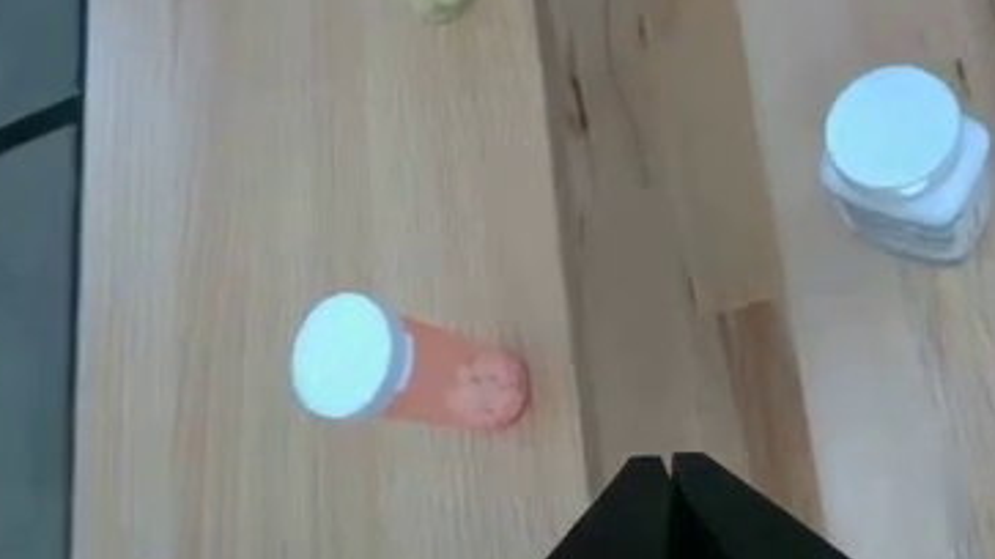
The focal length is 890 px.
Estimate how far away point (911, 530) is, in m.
0.323
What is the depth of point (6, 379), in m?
1.807
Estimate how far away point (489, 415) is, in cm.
22.3
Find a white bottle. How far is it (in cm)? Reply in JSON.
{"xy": [905, 157], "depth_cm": 26.5}
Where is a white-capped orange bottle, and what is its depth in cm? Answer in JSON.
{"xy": [382, 363], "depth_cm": 18.0}
